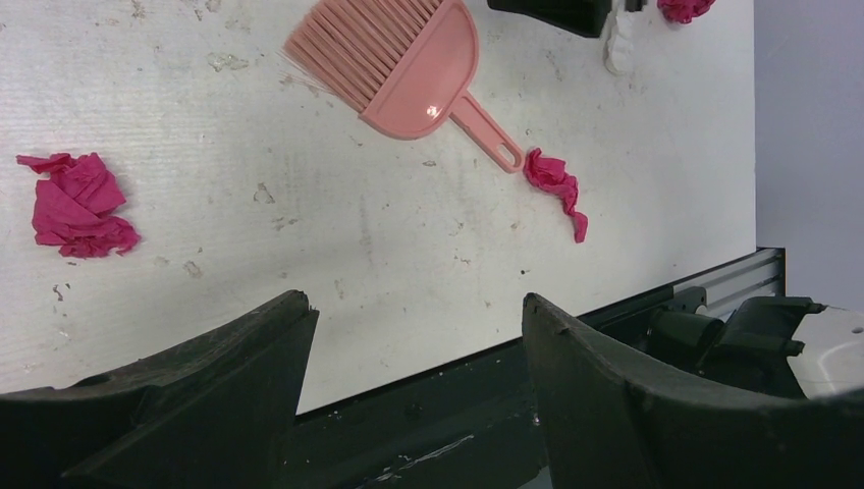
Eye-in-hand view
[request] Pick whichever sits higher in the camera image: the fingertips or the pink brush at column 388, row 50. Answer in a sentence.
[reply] The pink brush at column 388, row 50 is higher in the camera image.
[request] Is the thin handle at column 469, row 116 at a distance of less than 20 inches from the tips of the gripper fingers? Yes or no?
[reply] Yes
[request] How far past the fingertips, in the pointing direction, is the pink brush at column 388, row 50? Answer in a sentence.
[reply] Measured along the approach axis, the fingertips are short of the pink brush at column 388, row 50 by 21.9 centimeters.
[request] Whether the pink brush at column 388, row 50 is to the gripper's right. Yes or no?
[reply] No
